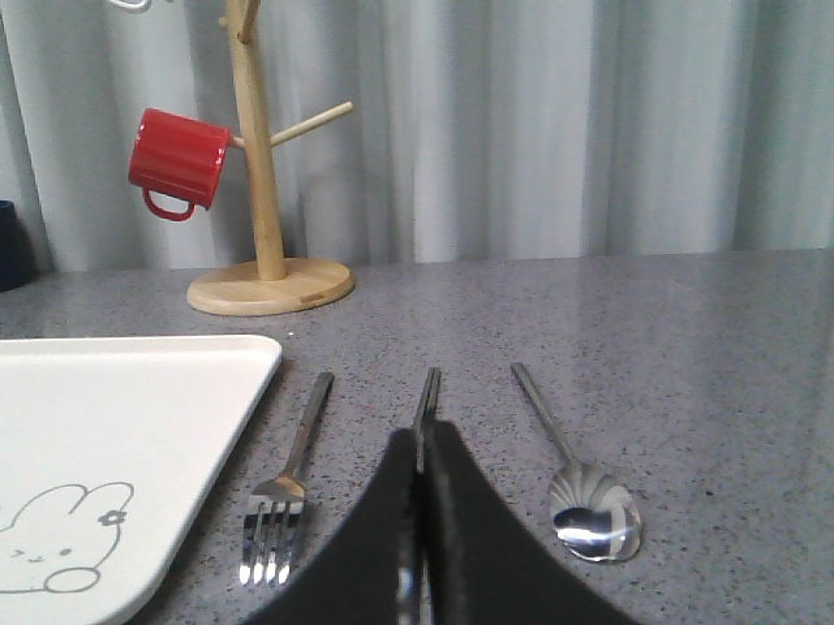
Q: how much further forward from the jaw tips to the spoon handle seen at (x=551, y=423)
Report lengths in inches. Digits only.
A: 8.0
Q: left or right of the jaws: the spoon handle seen at (x=551, y=423)
A: right
